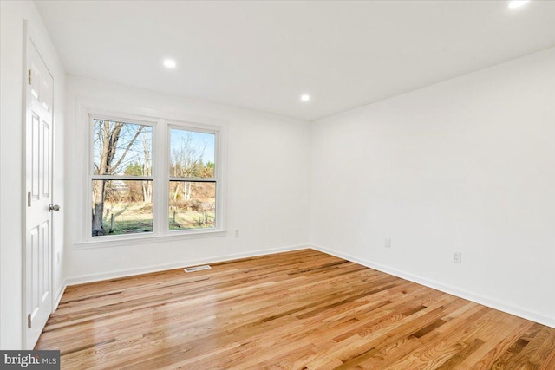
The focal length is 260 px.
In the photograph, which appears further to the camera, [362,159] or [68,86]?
[362,159]

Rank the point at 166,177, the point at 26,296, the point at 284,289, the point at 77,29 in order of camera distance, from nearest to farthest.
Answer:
the point at 26,296 < the point at 77,29 < the point at 284,289 < the point at 166,177

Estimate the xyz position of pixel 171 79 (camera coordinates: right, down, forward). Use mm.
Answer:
(-1294, -1289, 3174)

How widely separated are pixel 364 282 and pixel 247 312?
160cm

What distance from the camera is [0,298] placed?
1.28m

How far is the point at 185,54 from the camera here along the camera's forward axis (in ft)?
8.47

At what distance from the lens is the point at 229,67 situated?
2.85 metres

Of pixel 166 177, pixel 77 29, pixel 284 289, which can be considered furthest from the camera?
pixel 166 177

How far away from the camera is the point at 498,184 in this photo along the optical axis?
8.75ft

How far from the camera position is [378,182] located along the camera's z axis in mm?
3881

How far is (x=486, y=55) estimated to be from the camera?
8.25 ft

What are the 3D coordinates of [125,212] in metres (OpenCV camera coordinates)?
(-2.04, 0.37, 3.49)

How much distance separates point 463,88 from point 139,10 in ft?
10.8

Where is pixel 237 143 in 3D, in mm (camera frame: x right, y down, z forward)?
(-660, -681, 4266)

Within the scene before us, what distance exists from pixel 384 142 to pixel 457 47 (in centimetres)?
156

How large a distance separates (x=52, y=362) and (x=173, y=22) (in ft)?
8.34

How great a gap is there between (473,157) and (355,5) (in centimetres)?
211

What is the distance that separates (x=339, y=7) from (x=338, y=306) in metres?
2.63

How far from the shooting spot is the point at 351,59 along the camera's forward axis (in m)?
2.65

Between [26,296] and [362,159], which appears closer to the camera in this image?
[26,296]

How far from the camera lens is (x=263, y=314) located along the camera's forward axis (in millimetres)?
2447

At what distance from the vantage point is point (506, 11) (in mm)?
1915
